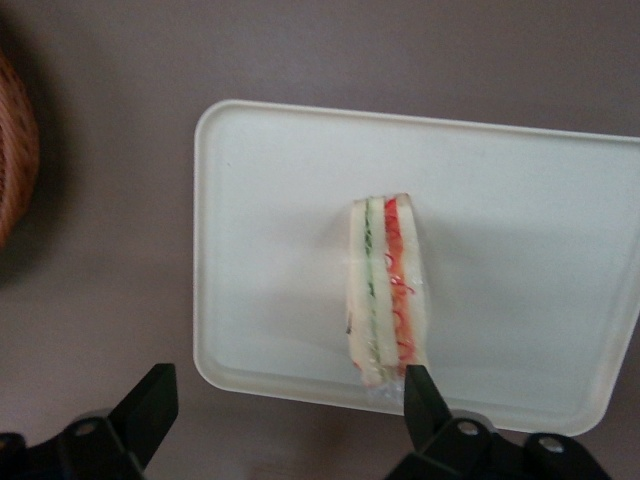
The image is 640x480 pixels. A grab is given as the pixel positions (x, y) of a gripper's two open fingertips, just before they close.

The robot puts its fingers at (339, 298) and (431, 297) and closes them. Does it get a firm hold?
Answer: Yes

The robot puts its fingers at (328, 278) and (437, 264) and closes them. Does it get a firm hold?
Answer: Yes

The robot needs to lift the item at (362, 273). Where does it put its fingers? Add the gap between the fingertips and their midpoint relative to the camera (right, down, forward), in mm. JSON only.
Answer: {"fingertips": [[332, 292], [435, 287]], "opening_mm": 77, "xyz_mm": [46, 33, 293]}

